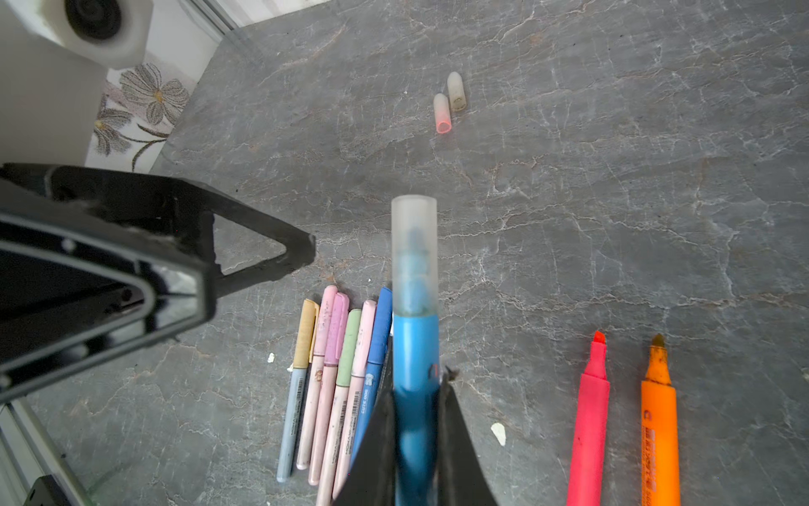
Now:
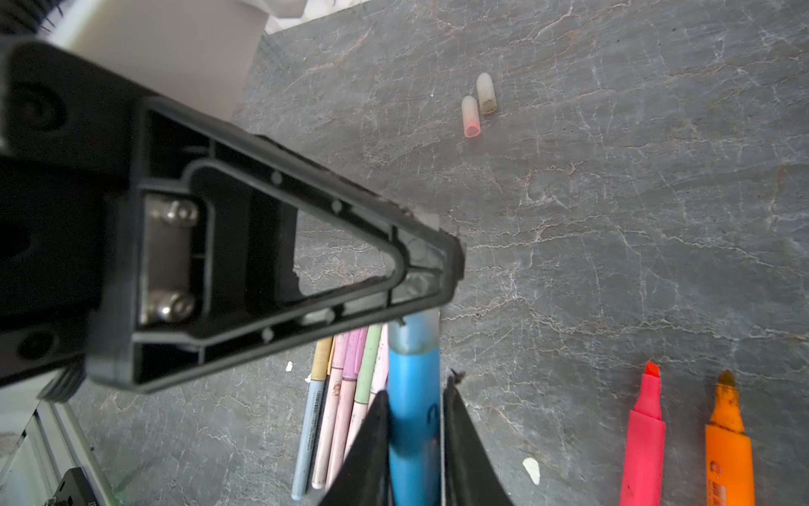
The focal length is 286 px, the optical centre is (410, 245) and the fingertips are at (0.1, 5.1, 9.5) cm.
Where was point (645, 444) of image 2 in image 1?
[593, 402]
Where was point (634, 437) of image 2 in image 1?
[584, 397]
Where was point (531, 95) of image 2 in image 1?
[497, 94]
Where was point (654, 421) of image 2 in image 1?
[600, 381]
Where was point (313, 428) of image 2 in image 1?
[296, 414]
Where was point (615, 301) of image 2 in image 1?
[570, 280]
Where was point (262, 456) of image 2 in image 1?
[246, 445]
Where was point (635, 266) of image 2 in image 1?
[587, 248]
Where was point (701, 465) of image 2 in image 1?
[637, 415]
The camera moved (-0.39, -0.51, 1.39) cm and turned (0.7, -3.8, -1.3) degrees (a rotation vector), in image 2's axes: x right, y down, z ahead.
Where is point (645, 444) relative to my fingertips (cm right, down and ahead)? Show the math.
Match in image 1: (593, 402)
Lens distortion: small
Without the rotation = (593, 402) rotated by (-0.7, 3.8, 1.3) degrees = (618, 419)
Parallax in x = 618 - 645 = -27 px
Pixels from centre = 618 - 410 = 208 px
Depth = (focal length × move right - pixels from centre × move ahead) / parallax = (286 × (-0.39) - 208 × 1.39) / (-27) = (-111.54 - 289.12) / (-27) = -400.66 / (-27) = 14.8 cm
Right of the camera ≈ 12.1 cm
Down from the camera ≈ 9.6 cm
Offset = (right, down, depth) - fingertips = (12.1, 9.6, 14.8) - (0.1, 5.1, 9.5) = (12.0, 4.5, 5.3) cm
Would the fingertips close on that exact spot? no
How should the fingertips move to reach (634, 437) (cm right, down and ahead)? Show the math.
Match in image 1: (584, 397)
Lens distortion: small
Without the rotation = (584, 397) rotated by (-0.7, 3.8, 1.3) degrees = (609, 413)
Parallax in x = 609 - 634 = -25 px
Pixels from centre = 609 - 410 = 199 px
Depth = (focal length × move right - pixels from centre × move ahead) / parallax = (286 × (-0.39) - 199 × 1.39) / (-25) = (-111.54 - 276.61) / (-25) = -388.15 / (-25) = 15.5 cm
Right of the camera ≈ 12.1 cm
Down from the camera ≈ 9.7 cm
Offset = (right, down, depth) - fingertips = (12.1, 9.7, 15.5) - (0.1, 5.1, 9.5) = (12.0, 4.6, 6.0) cm
Would the fingertips close on that exact spot? no
